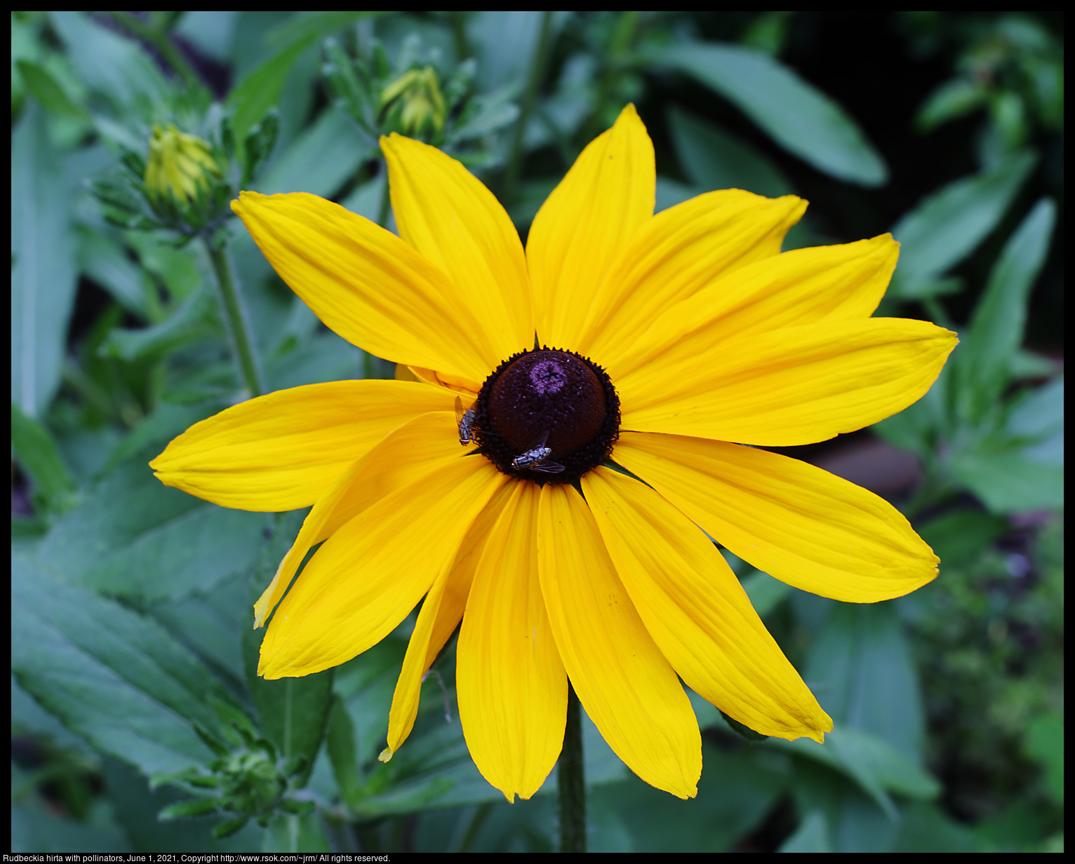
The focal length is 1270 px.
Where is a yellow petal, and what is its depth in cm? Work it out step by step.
Pixel: (790, 383)
Opposite edges: (622, 409), (948, 353)
Span in the image = √((948 - 622)² + (409 - 353)²) = 331 px
Real span ≈ 3.6 cm
Distance = focal length · real span / span in the image = 1270 · 3.6 / 331 = 13.8 cm
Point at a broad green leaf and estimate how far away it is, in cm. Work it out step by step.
Pixel: (38, 264)
Opposite edges: (34, 103), (38, 415)
Span in the image = √((38 - 34)² + (415 - 103)²) = 312 px
Real span ≈ 5.9 cm
Distance = focal length · real span / span in the image = 1270 · 5.9 / 312 = 24.0 cm
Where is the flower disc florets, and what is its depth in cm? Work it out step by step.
Pixel: (547, 416)
Opposite edges: (474, 422), (618, 409)
Span in the image = √((618 - 474)² + (422 - 409)²) = 145 px
Real span ≈ 1.6 cm
Distance = focal length · real span / span in the image = 1270 · 1.6 / 145 = 14.0 cm
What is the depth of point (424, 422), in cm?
14.0
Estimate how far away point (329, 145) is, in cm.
22.3
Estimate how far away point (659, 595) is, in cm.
13.9
